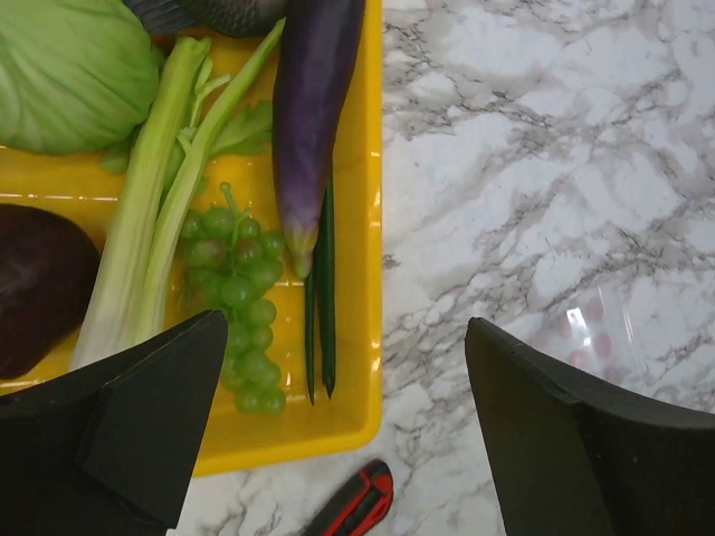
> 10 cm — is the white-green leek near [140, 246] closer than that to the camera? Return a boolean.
false
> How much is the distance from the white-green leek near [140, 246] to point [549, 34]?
40.1 cm
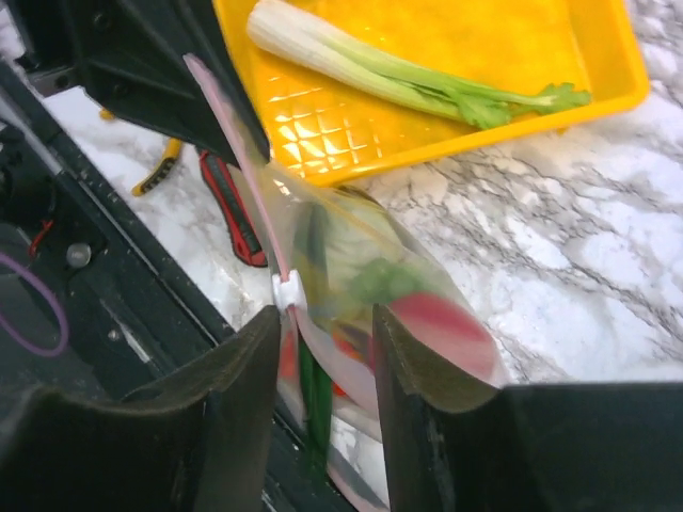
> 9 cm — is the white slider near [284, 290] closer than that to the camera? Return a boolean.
false
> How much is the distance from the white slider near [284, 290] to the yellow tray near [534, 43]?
43.7 cm
